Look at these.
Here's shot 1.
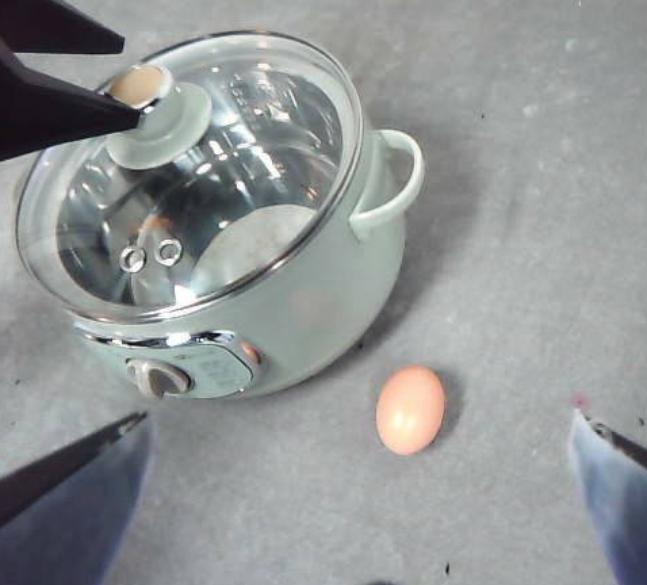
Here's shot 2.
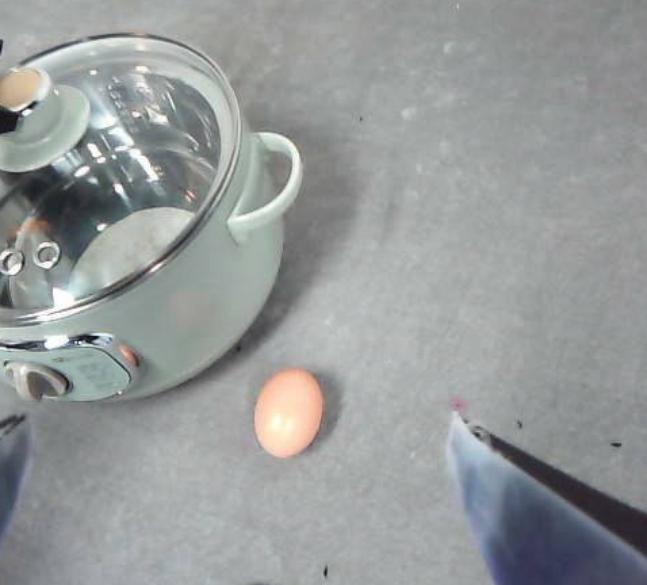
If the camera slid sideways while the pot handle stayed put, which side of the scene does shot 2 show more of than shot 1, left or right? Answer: Right
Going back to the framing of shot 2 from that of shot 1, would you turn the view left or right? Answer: Right
